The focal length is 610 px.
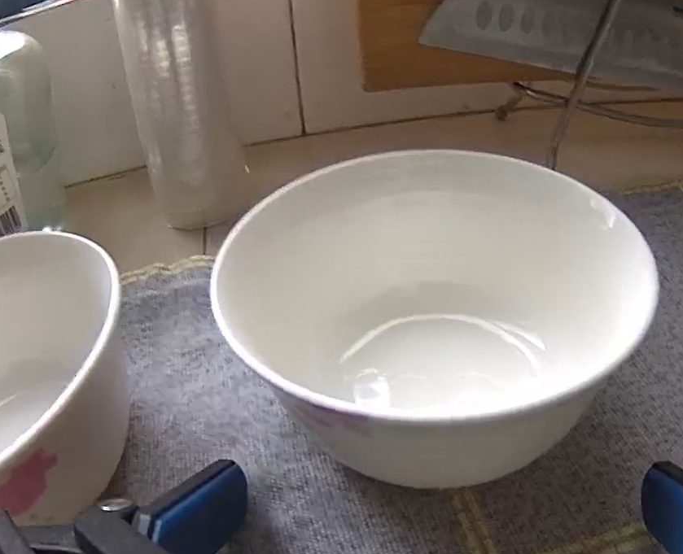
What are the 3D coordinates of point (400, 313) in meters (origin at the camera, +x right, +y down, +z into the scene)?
(0.019, 0.012, 0.195)

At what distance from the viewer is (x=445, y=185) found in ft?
0.623

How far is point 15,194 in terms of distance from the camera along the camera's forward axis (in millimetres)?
240

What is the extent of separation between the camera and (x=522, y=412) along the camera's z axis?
106 mm

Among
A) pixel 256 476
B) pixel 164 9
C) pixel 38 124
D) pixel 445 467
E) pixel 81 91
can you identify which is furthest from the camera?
pixel 81 91

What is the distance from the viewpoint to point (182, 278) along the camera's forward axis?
0.762 ft

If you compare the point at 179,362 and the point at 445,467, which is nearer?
the point at 445,467

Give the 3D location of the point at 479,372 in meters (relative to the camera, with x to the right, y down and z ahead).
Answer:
(0.041, 0.028, 0.176)

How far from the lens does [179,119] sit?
0.824 feet

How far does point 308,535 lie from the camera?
14.5 centimetres

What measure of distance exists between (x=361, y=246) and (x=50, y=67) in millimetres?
226

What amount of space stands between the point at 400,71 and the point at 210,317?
12.5 cm

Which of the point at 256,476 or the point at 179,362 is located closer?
the point at 256,476

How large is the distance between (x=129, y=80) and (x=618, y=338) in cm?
21.7

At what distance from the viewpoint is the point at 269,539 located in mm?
144

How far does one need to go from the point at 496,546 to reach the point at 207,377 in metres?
0.104

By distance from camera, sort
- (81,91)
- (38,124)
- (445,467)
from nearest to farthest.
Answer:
(445,467), (38,124), (81,91)

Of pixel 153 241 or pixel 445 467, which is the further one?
pixel 153 241

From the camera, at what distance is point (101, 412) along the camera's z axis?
14.1 centimetres

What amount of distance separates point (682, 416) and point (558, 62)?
0.163 metres

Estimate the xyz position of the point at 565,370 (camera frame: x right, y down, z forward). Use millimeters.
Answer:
(64, 27, 164)

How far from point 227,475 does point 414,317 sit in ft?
0.286

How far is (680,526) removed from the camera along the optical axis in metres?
0.104
